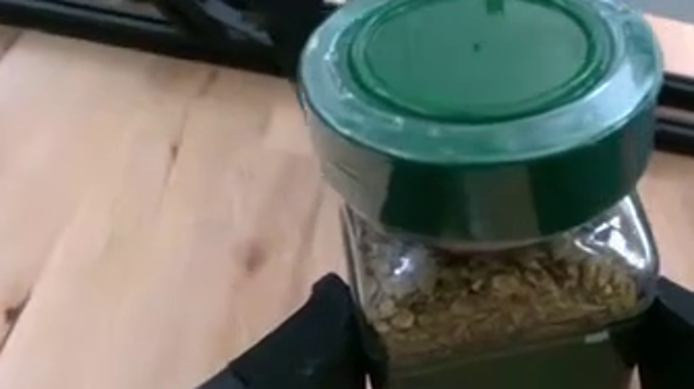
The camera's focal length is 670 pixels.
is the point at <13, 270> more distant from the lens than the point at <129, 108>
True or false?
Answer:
false
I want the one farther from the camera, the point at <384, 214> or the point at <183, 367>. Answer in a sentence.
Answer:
Between the point at <384, 214> and the point at <183, 367>, the object deeper in the scene is the point at <183, 367>.
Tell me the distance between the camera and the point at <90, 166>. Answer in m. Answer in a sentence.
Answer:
The distance between the lens and the point at <90, 166> is 0.414 metres.
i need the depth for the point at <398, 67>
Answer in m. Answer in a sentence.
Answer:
The camera sees the point at <398, 67> at a depth of 0.083 metres.
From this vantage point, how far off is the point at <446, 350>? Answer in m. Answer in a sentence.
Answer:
The distance from the camera to the point at <446, 350> is 0.086 metres.
